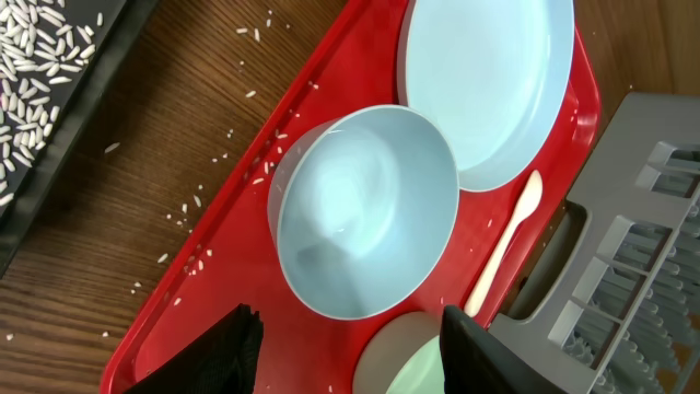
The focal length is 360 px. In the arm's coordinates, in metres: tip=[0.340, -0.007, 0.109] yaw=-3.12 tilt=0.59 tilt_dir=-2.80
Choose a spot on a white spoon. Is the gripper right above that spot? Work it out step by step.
White spoon: at (528, 201)
Where the gripper would land: (230, 207)
Offset right in the picture ~ 0.279 m
Offset up in the picture ~ -0.039 m
Picture right, in the arm's axes = (cos(yaw), sin(yaw)) = (cos(-3.12), sin(-3.12)) = (-1.000, -0.022)
Picture up, in the arm's axes = (-sin(yaw), cos(yaw)) = (0.022, -1.000)
Move = offset right * picture right + offset up * picture up = 0.279 * (-1.000, -0.022) + (-0.039) * (0.022, -1.000) = (-0.280, 0.033) m
New position = tip + move = (0.340, -0.007) + (-0.280, 0.033) = (0.060, 0.026) m
Distance to move = sqrt((-0.280)**2 + 0.033**2) = 0.282 m
Lined up (within 0.02 m)? 0.282 >= 0.02, so no
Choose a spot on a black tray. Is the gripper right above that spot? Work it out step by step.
Black tray: at (79, 102)
Where the gripper would land: (230, 207)
Offset right in the picture ~ -0.058 m
Offset up in the picture ~ 0.056 m
Picture right, in the arm's axes = (cos(yaw), sin(yaw)) = (cos(-3.12), sin(-3.12)) = (-1.000, -0.022)
Picture up, in the arm's axes = (-sin(yaw), cos(yaw)) = (0.022, -1.000)
Move = offset right * picture right + offset up * picture up = -0.058 * (-1.000, -0.022) + 0.056 * (0.022, -1.000) = (0.059, -0.055) m
New position = tip + move = (0.340, -0.007) + (0.059, -0.055) = (0.399, -0.062) m
Distance to move = sqrt(0.059**2 + (-0.055)**2) = 0.081 m
Lined up (within 0.02 m)? 0.081 >= 0.02, so no
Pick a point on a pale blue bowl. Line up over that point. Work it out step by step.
Pale blue bowl: at (365, 187)
Where the gripper would land: (230, 207)
Offset right in the picture ~ 0.088 m
Offset up in the picture ~ 0.000 m
Picture right, in the arm's axes = (cos(yaw), sin(yaw)) = (cos(-3.12), sin(-3.12)) = (-1.000, -0.022)
Picture up, in the arm's axes = (-sin(yaw), cos(yaw)) = (0.022, -1.000)
Move = offset right * picture right + offset up * picture up = 0.088 * (-1.000, -0.022) + 0.000 * (0.022, -1.000) = (-0.088, -0.002) m
New position = tip + move = (0.340, -0.007) + (-0.088, -0.002) = (0.252, -0.009) m
Distance to move = sqrt((-0.088)**2 + (-0.002)**2) = 0.088 m
Lined up to begin with (within 0.02 m)? 0.088 >= 0.02, so no
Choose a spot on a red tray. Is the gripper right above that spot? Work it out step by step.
Red tray: at (312, 344)
Where the gripper would land: (230, 207)
Offset right in the picture ~ 0.048 m
Offset up in the picture ~ -0.110 m
Picture right, in the arm's axes = (cos(yaw), sin(yaw)) = (cos(-3.12), sin(-3.12)) = (-1.000, -0.022)
Picture up, in the arm's axes = (-sin(yaw), cos(yaw)) = (0.022, -1.000)
Move = offset right * picture right + offset up * picture up = 0.048 * (-1.000, -0.022) + (-0.110) * (0.022, -1.000) = (-0.050, 0.109) m
New position = tip + move = (0.340, -0.007) + (-0.050, 0.109) = (0.290, 0.102) m
Distance to move = sqrt((-0.050)**2 + 0.109**2) = 0.120 m
Lined up (within 0.02 m)? 0.120 >= 0.02, so no
